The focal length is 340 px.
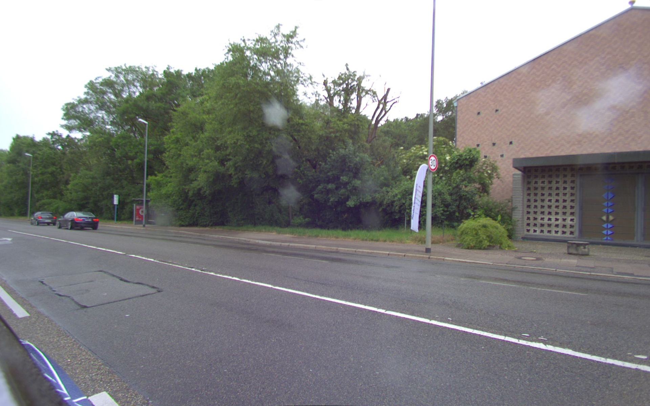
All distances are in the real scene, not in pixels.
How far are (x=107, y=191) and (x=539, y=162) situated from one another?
4771 centimetres

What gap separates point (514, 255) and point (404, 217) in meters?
7.50

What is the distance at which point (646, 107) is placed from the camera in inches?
681

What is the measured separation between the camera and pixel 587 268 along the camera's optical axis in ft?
29.7

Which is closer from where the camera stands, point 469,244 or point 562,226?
point 469,244

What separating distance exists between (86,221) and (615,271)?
31320 mm

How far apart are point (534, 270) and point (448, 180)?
10.4 m

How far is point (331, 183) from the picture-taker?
67.5ft

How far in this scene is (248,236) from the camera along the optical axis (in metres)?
21.6

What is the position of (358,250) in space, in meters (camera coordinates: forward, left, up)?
(13.25, -1.51, -1.86)

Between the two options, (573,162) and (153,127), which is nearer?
(573,162)

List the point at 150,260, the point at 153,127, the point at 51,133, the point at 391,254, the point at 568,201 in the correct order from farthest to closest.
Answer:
the point at 51,133 → the point at 153,127 → the point at 568,201 → the point at 391,254 → the point at 150,260

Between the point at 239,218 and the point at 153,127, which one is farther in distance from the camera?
the point at 153,127

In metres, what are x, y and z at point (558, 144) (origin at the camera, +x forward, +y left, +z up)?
(19.58, -13.83, 3.21)

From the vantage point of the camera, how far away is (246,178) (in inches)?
962

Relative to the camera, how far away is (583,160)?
15.1m

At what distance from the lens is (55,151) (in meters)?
57.4

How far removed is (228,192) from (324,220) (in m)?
10.3

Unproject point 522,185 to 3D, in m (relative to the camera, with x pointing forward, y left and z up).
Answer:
(16.74, -10.04, 0.81)

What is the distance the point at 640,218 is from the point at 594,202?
5.57 ft

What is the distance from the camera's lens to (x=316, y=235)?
1862cm

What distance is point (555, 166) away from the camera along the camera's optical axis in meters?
16.7

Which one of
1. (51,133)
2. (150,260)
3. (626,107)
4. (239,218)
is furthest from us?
(51,133)
